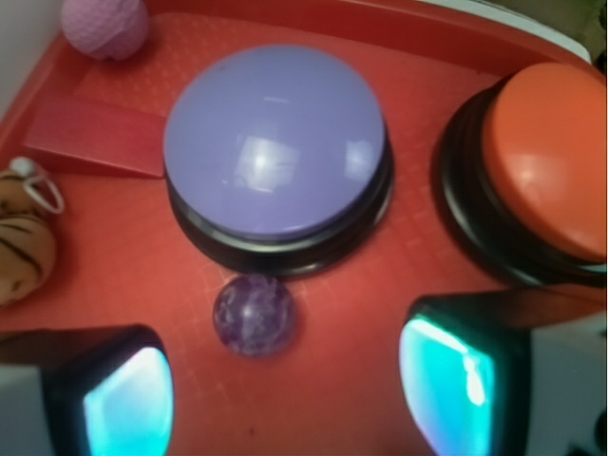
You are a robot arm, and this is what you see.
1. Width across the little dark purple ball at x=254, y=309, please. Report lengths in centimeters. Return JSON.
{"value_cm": 2.5}
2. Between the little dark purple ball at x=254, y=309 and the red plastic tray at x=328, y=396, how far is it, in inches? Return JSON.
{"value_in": 1.8}
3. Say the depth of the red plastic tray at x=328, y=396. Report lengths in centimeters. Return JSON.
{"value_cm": 10.7}
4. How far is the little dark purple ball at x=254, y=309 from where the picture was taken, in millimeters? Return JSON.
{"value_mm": 91}
